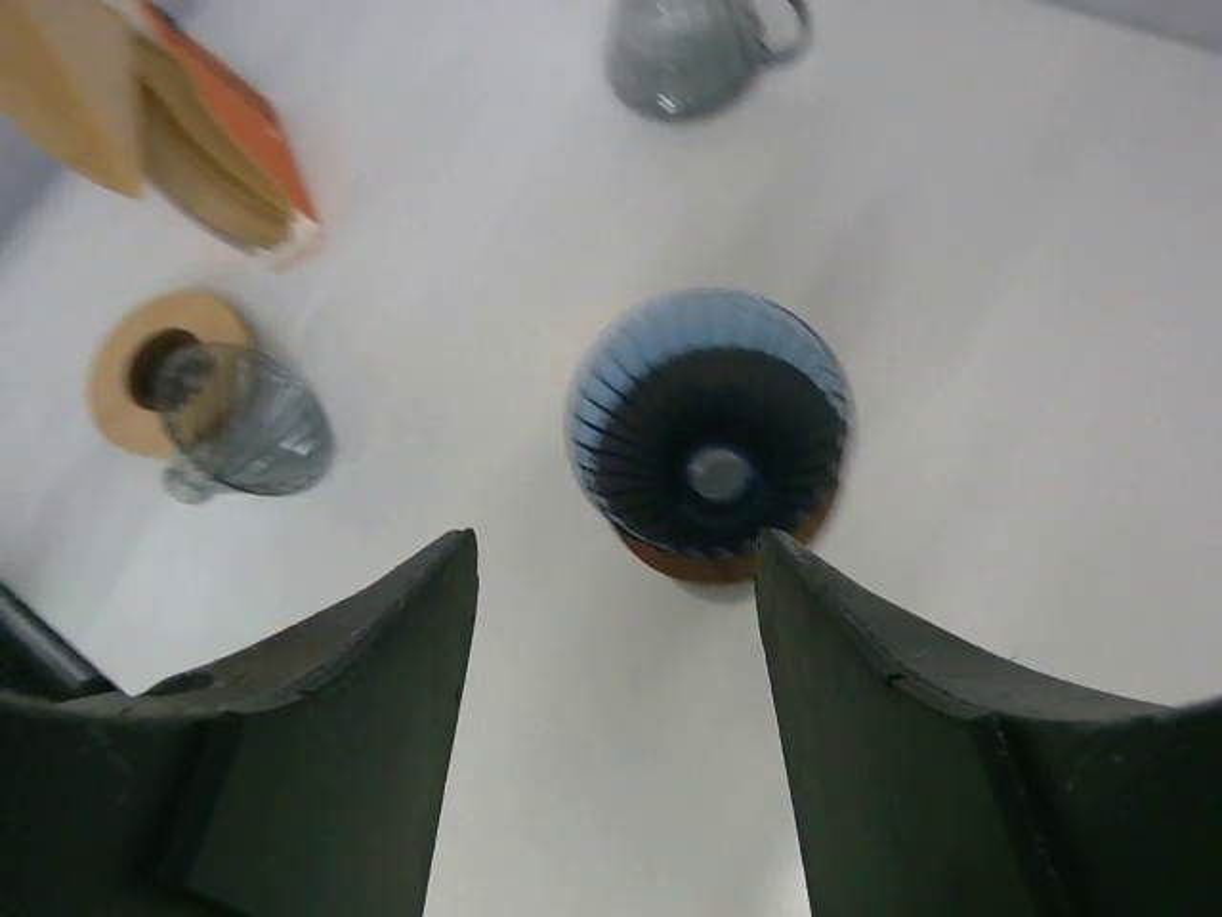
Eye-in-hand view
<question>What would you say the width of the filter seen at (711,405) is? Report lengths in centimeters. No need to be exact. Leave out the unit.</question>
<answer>10</answer>
